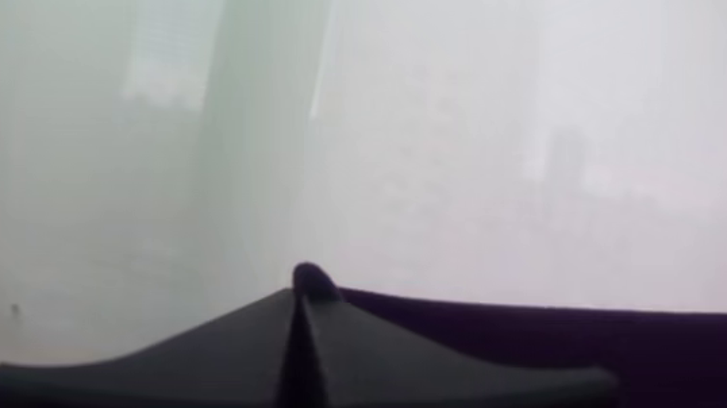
<question>The surface at 443,15 is how far from the camera, in millimetres?</question>
<answer>Approximately 514 mm.</answer>
<question>How distant is the surface at 569,173 from the surface at 173,231, in millimetres?</question>
<answer>Just about 493 mm.</answer>
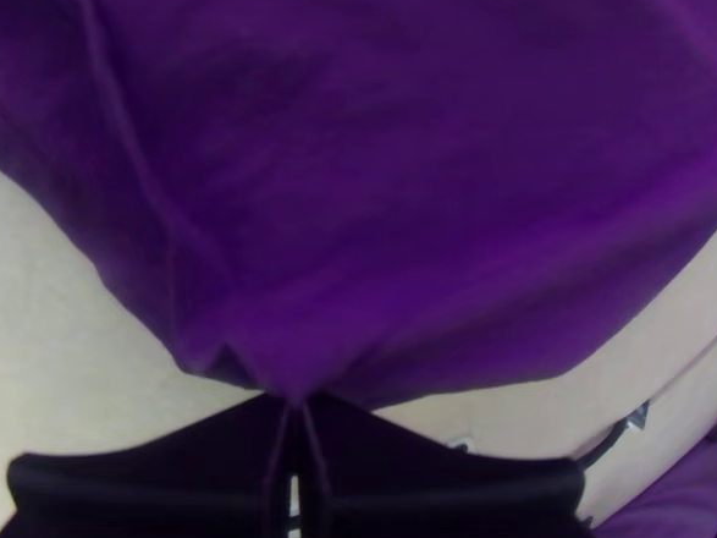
<question>The surface at 621,76 is how far from the camera, in millimetres?</question>
<answer>Approximately 119 mm.</answer>
<question>How distant is the surface at 617,49 from the surface at 621,76, in millimetres?</question>
<answer>Just about 10 mm.</answer>
